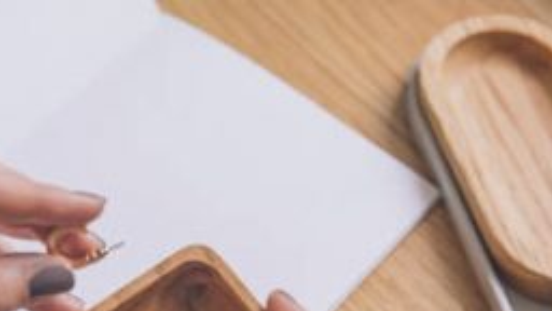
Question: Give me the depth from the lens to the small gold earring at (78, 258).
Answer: The camera is 67.0 cm from the small gold earring at (78, 258).

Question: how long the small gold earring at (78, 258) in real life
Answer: My estimate is 2.6 cm.

